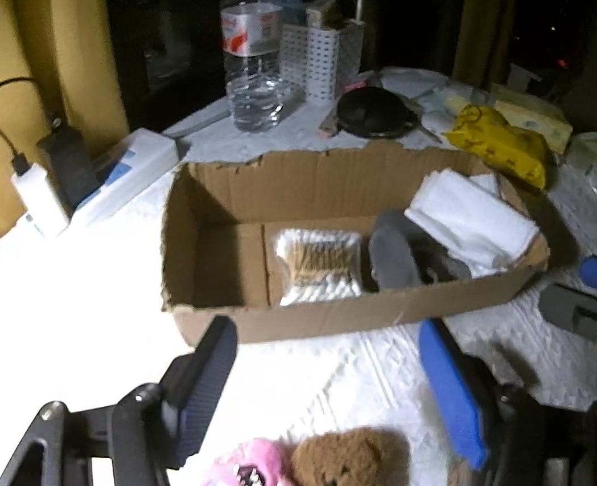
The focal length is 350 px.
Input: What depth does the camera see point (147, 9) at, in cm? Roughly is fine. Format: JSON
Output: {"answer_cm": 44}
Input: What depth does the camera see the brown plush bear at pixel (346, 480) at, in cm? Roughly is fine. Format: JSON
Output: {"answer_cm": 15}
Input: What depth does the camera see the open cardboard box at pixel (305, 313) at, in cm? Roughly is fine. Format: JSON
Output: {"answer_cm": 19}
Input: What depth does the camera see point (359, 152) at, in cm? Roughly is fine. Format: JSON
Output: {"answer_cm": 27}
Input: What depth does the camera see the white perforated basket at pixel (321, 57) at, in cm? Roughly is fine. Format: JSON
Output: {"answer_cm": 42}
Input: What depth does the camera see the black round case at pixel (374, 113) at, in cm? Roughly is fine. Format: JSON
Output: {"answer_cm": 38}
